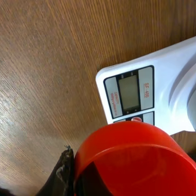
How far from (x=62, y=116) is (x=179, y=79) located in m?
0.149

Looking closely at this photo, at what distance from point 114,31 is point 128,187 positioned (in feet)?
0.463

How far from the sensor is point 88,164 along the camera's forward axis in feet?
0.242

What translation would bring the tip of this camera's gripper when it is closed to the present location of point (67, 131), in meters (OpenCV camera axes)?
(-0.032, 0.013, 0.154)

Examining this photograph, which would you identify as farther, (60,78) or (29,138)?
(29,138)

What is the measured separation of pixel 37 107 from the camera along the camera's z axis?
0.207m

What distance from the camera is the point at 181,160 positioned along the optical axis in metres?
0.096

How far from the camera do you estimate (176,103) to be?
8.88 inches

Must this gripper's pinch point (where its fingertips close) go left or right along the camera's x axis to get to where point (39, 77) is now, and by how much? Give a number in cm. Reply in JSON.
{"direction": "left", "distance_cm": 5.2}

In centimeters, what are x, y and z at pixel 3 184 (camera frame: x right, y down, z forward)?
(-16.1, 14.6, 28.2)

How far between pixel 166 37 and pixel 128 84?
2.65 inches

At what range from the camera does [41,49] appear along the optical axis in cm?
16.7

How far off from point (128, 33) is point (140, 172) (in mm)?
136

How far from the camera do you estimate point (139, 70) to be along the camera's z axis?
19.5 cm

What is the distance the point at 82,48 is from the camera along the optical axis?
181 mm

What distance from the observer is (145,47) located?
204mm

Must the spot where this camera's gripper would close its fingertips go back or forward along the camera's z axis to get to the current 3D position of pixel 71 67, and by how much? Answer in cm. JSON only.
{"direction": "forward", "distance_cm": 9.5}

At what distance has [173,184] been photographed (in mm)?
102

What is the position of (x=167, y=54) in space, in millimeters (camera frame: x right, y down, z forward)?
(72, -45, 193)

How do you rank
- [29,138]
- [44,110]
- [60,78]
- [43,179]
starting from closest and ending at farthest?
[60,78]
[44,110]
[29,138]
[43,179]

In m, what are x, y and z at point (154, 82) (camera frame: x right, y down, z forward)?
(0.064, -0.018, 0.211)

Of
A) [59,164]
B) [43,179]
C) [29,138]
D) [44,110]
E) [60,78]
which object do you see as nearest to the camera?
[59,164]

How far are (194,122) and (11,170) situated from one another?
0.871ft

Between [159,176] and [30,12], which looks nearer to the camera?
[159,176]

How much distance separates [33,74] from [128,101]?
116 mm

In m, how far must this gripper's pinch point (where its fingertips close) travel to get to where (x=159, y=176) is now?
0.050
